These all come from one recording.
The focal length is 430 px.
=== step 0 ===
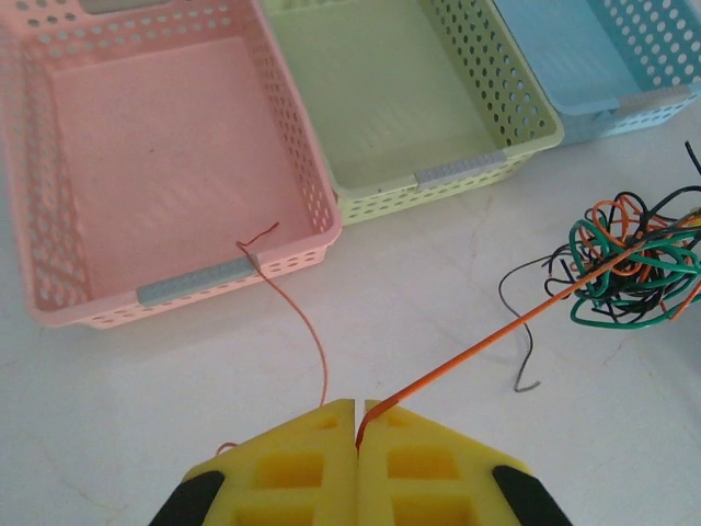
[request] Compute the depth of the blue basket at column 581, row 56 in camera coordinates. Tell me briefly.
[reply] Around 50.3cm.
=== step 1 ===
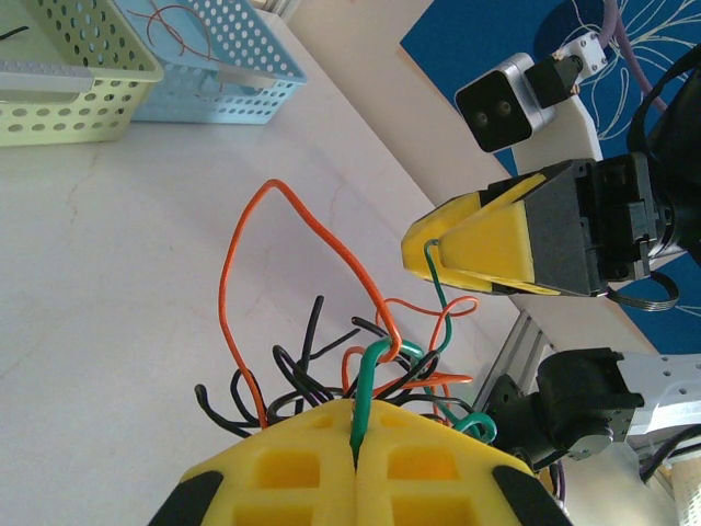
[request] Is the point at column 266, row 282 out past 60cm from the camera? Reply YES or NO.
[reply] NO
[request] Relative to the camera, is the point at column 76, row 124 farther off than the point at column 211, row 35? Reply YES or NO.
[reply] NO
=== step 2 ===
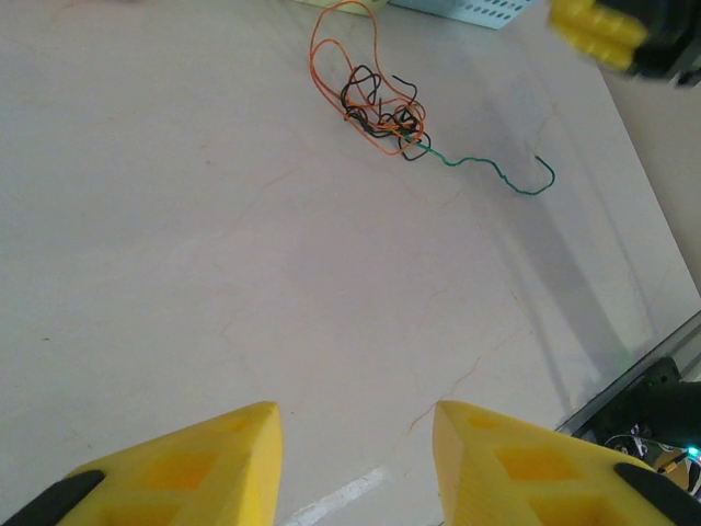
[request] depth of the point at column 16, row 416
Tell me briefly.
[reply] The depth is 18.7cm.
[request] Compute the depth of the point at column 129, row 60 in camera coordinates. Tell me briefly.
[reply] That's 26.2cm.
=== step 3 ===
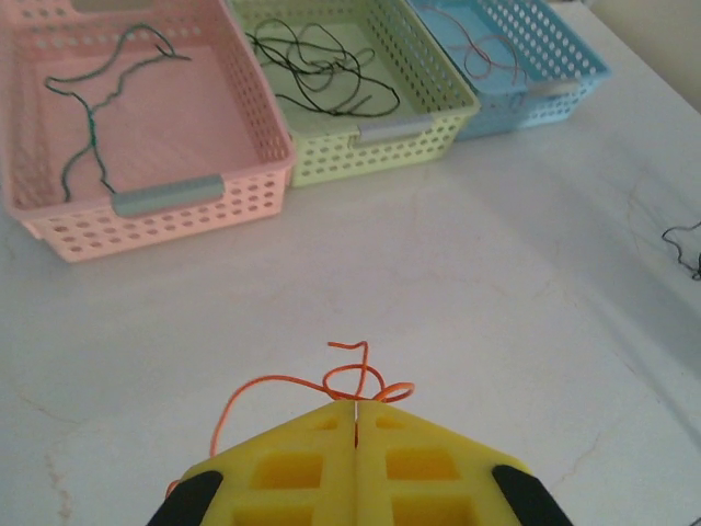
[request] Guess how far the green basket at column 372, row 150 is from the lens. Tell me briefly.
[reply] Around 43.4cm.
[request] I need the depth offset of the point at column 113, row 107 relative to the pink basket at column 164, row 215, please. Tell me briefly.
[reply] 10.4cm farther.
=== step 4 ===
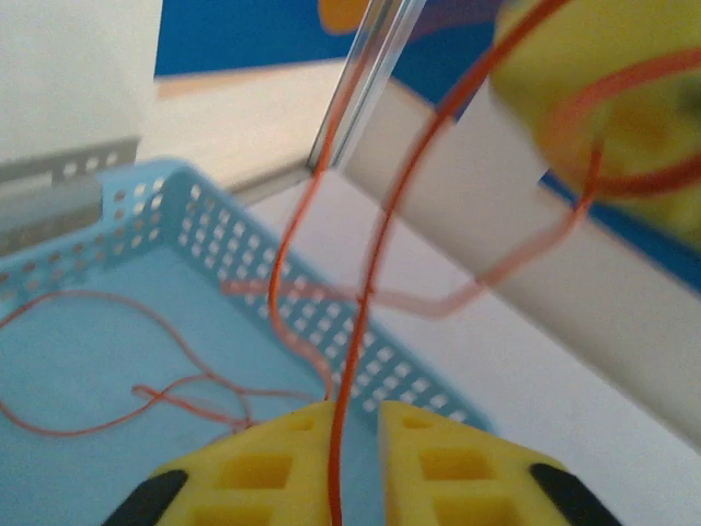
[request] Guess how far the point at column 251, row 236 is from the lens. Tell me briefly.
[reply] That's 30.4cm.
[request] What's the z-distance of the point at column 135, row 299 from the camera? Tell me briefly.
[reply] Its depth is about 30.7cm.
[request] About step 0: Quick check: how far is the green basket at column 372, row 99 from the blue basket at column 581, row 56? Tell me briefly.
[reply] My estimate is 26.5cm.
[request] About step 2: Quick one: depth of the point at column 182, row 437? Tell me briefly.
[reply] Approximately 7.5cm.
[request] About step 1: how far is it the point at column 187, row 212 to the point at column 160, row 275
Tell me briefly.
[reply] The distance is about 7.8cm.
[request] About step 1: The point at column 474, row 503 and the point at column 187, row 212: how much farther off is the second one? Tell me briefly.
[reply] By about 32.9cm.
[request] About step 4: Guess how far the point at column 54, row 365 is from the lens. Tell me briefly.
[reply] I'd estimate 25.3cm.
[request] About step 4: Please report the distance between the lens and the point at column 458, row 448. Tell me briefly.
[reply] Maybe 7.2cm.
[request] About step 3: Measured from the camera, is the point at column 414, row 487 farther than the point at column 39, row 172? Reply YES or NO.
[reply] NO
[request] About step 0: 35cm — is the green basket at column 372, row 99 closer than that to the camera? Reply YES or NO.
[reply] NO
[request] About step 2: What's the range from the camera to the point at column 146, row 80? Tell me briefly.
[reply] 26.4cm, roughly.
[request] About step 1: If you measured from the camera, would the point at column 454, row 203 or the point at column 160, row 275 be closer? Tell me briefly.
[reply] Pretty sure it's the point at column 454, row 203.
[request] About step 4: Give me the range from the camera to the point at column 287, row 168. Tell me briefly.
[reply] It's about 53.8cm away.
